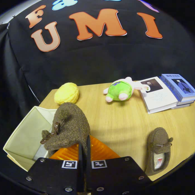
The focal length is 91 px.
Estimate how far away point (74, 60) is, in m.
0.686
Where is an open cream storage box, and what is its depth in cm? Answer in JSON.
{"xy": [24, 139], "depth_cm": 28.0}
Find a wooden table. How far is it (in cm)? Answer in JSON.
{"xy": [127, 125], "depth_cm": 34.5}
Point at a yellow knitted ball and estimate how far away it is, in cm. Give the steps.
Location: (66, 93)
Edge pixels: (54, 95), (79, 91)
Apparent size = sqrt((79 - 54)**2 + (95 - 91)**2) = 25 px
True size ~ 15.3 cm
Distance from the camera = focal length * true size / apparent size = 91 * 15.3 / 25 = 55.7 cm
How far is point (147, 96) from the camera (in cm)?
39.1
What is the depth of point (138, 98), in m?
0.442
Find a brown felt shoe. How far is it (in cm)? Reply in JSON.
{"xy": [68, 128], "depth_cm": 12.9}
